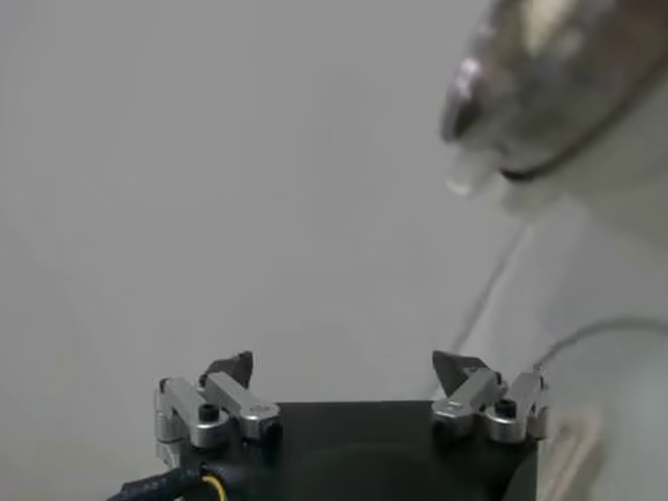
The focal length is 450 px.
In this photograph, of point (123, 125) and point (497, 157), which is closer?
point (497, 157)

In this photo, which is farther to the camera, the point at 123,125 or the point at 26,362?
the point at 26,362

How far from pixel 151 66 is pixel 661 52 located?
2.013 ft

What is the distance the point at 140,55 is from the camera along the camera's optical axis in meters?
0.641

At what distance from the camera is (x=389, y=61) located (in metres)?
0.649

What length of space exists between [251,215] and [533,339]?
421mm

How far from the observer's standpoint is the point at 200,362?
2.331 ft

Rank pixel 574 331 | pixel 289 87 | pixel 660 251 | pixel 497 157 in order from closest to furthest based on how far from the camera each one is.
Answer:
1. pixel 497 157
2. pixel 660 251
3. pixel 574 331
4. pixel 289 87

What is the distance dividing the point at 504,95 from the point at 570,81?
4.1 cm

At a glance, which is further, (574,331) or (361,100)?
(361,100)

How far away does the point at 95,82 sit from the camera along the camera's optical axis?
0.645 metres

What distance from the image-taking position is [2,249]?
67.6 cm

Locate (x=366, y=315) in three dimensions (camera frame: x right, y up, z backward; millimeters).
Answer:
(51, -101, -703)

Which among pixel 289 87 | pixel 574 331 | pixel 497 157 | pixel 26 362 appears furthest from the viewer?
pixel 26 362

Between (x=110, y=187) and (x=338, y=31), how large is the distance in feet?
1.340

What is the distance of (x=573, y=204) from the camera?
583mm

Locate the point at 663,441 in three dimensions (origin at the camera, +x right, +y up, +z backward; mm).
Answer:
(238, -138, -326)

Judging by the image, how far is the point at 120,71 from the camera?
64.4cm

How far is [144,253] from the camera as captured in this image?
68.4cm

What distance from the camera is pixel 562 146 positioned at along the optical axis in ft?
1.091

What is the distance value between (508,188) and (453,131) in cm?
7.6

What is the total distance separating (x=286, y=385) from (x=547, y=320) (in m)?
0.403

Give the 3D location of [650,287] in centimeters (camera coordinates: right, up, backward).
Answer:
(28.2, -3.3, -40.2)
